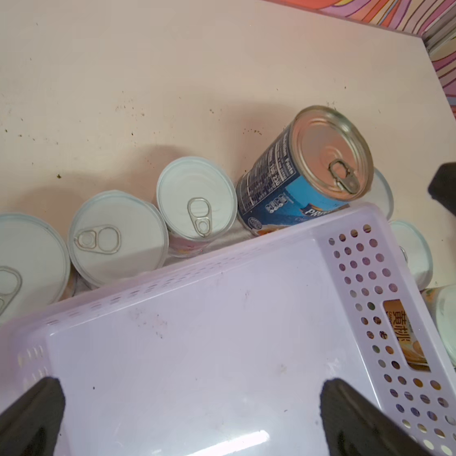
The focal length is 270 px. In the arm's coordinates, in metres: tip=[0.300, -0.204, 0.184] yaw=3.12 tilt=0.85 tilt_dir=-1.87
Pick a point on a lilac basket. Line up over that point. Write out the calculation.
Lilac basket: at (361, 295)
Spot straight below the gripper: (135, 362)
Gap right in the image ≈ 0.241 m
Gap up in the image ≈ 0.060 m
Image right, in the arm's axes = (cos(yaw), sin(yaw)) = (cos(3.12), sin(3.12)) = (-1.000, 0.022)
Image up, in the arm's axes = (-sin(yaw), cos(yaw)) = (-0.022, -1.000)
Move = gap right × image right + gap up × image up = 0.241 × (-1.000, 0.022) + 0.060 × (-0.022, -1.000) = (-0.242, -0.055) m
New position = tip + move = (0.300, -0.204) + (-0.242, -0.055) = (0.058, -0.259) m
Length of the move = √((-0.242)² + (-0.055)²) = 0.248 m
Lined up already (within 0.02 m)? 0.248 ≥ 0.02, so no
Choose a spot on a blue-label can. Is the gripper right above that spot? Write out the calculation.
Blue-label can: at (298, 181)
Spot straight below the gripper: (135, 362)
Gap right in the image ≈ 0.112 m
Gap up in the image ≈ 0.132 m
Image right, in the arm's axes = (cos(yaw), sin(yaw)) = (cos(3.12), sin(3.12)) = (-1.000, 0.022)
Image up, in the arm's axes = (-sin(yaw), cos(yaw)) = (-0.022, -1.000)
Move = gap right × image right + gap up × image up = 0.112 × (-1.000, 0.022) + 0.132 × (-0.022, -1.000) = (-0.115, -0.130) m
New position = tip + move = (0.300, -0.204) + (-0.115, -0.130) = (0.185, -0.334) m
Length of the move = √((-0.115)² + (-0.130)²) = 0.174 m
Lined up (within 0.02 m)? 0.174 ≥ 0.02, so no
